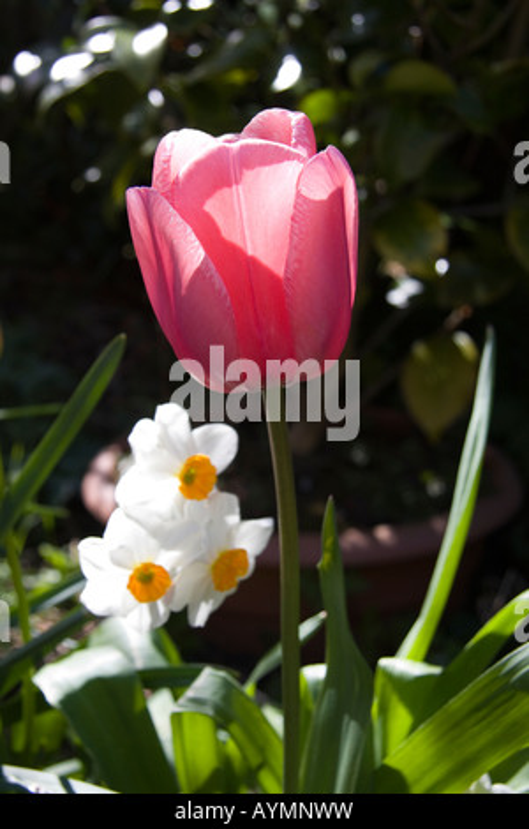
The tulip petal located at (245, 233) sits 0.44 m from the camera.
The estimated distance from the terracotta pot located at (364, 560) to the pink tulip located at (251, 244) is 0.53 m.
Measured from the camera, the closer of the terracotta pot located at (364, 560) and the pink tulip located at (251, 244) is the pink tulip.
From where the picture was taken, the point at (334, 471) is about 1.11 m away.
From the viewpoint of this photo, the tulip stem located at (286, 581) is 0.48 m away.
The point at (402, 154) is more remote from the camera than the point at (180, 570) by 0.35 m.
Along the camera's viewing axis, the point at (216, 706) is 0.56 m out.
